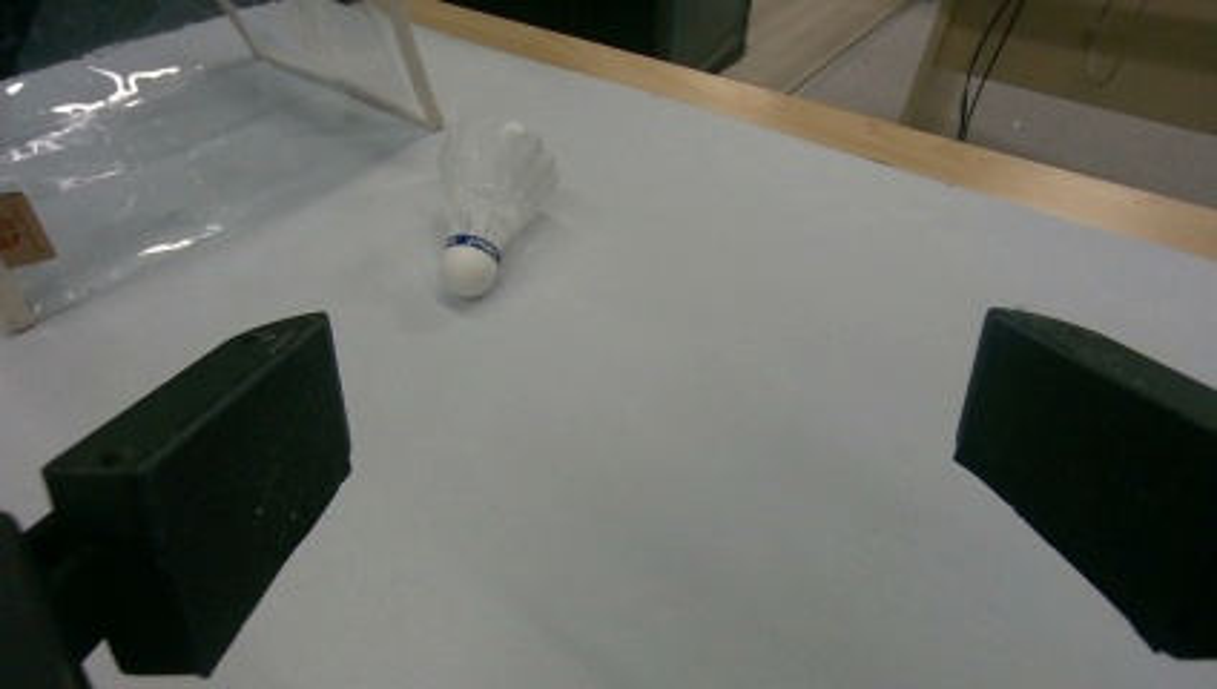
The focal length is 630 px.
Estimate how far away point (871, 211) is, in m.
0.345
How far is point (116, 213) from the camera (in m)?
0.340
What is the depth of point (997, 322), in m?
0.082
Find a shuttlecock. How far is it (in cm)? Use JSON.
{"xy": [492, 211], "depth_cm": 29.2}
